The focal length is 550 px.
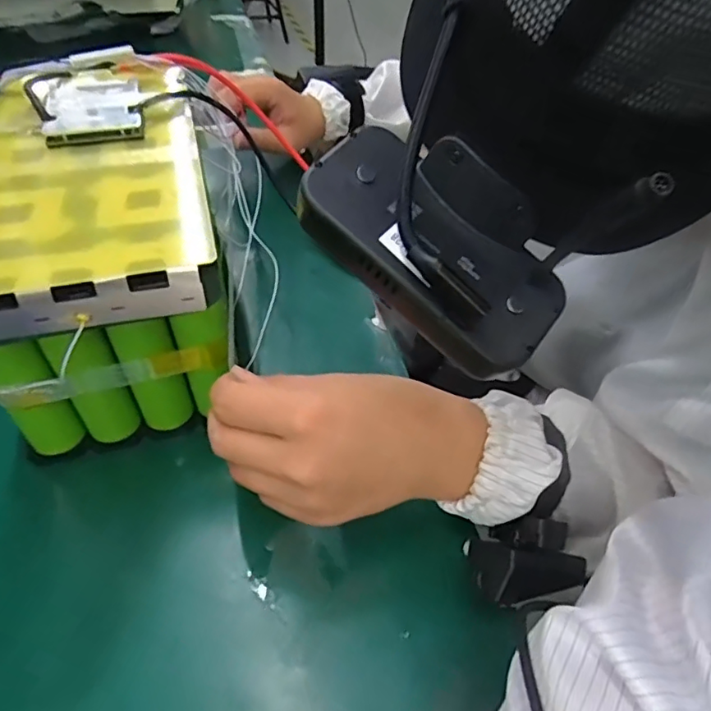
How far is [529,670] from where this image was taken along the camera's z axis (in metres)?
0.244

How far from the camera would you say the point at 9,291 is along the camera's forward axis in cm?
27.3

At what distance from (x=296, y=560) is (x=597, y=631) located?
173 millimetres

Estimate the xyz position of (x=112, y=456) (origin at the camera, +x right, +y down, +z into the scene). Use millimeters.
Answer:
(-161, 66, 383)

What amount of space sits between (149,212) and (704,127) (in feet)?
0.919

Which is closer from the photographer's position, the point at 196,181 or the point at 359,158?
the point at 359,158

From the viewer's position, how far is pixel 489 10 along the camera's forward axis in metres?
0.160

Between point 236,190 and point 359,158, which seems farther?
point 236,190

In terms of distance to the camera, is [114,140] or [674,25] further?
[114,140]

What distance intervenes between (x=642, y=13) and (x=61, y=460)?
1.283 ft

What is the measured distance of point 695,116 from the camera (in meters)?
0.154

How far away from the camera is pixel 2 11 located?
2.345ft

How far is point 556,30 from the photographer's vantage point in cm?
14.7

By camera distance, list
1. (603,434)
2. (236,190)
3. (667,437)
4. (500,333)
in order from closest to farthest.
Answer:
(500,333) → (603,434) → (667,437) → (236,190)

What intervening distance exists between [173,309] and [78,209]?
8.8 cm

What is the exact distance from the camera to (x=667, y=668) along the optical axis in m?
0.212

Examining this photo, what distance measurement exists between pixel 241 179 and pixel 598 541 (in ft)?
1.342

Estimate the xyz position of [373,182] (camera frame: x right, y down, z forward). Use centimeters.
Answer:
(0.7, -6.5, 20.0)

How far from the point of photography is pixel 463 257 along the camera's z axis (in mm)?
198

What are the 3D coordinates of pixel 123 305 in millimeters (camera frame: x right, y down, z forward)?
(-119, -27, 290)

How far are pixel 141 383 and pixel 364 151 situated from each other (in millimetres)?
222

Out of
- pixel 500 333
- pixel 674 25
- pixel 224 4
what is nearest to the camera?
pixel 674 25

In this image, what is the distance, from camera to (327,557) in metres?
0.335
